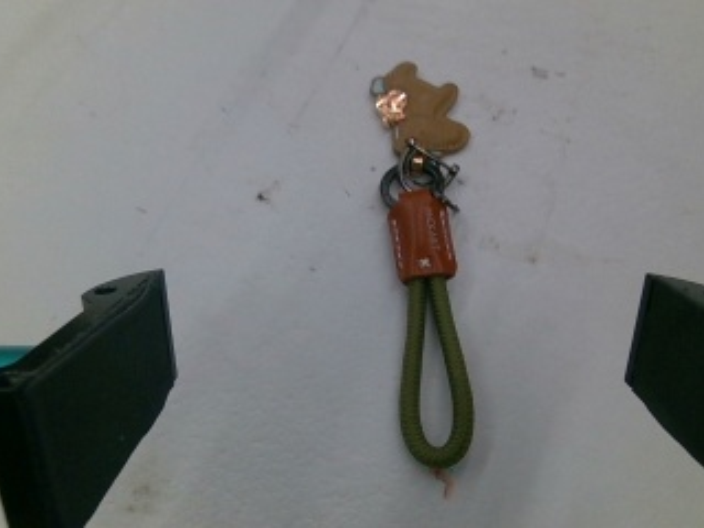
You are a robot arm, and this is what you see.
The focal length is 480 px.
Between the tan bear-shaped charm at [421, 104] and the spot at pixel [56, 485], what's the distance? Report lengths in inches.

About 8.4 in.

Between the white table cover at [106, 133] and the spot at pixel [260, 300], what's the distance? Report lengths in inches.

About 5.2 in.

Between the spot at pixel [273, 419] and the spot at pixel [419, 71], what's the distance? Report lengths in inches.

About 7.2 in.

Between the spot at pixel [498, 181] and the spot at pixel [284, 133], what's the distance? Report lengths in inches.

About 4.1 in.

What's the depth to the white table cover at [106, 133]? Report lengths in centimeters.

About 24.6 cm.

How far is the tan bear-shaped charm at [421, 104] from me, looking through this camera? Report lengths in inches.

About 9.0 in.

